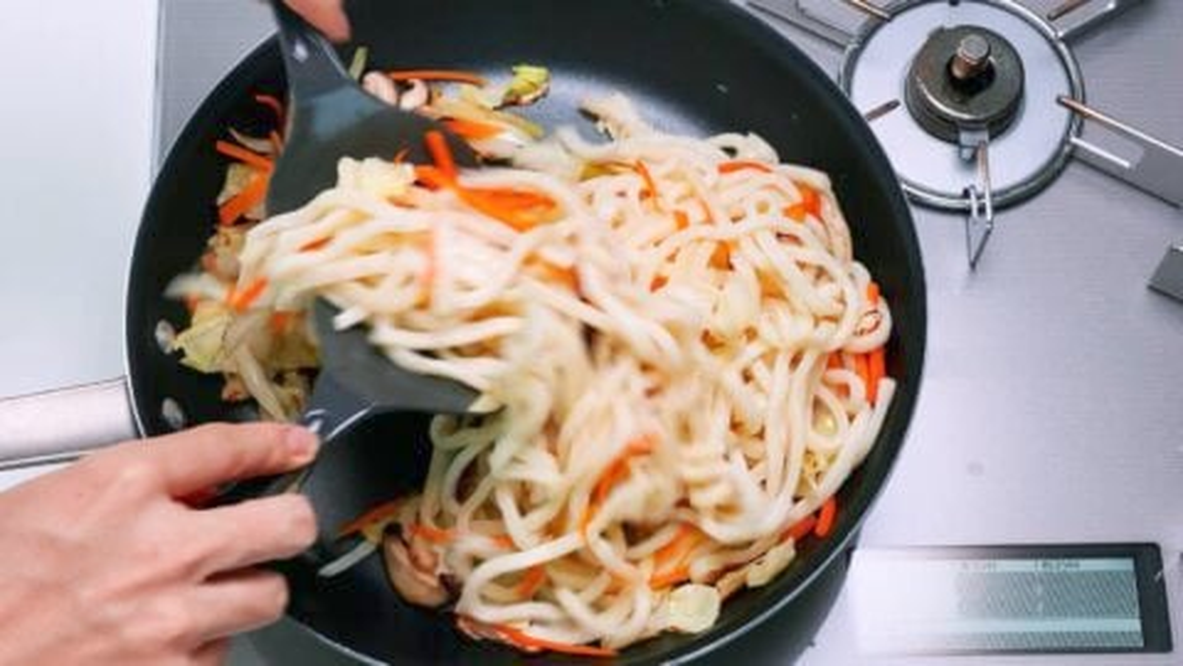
What depth does the camera see the cooked noodle pile at in cm?
Answer: Approximately 85 cm.
What depth does the camera see the stove burner at (964, 82) at in cm?
Answer: Approximately 98 cm.
What depth does the camera see the carrot strip at (545, 645) at in cm?
Answer: Approximately 87 cm.
What depth does the camera see the spot at (237, 366) at in cm?
Answer: Approximately 91 cm.
What depth does the camera see the spot at (959, 13) at in cm?
Answer: Approximately 101 cm.
What depth does the camera see the spot at (370, 524) at in cm?
Answer: Approximately 89 cm.
